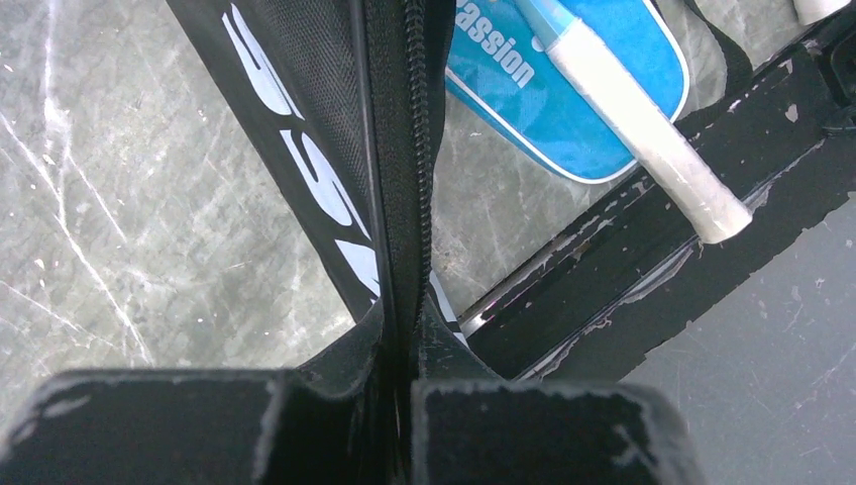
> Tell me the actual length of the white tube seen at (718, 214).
6.2 inches.
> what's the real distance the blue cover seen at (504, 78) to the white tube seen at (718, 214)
6.0 inches.
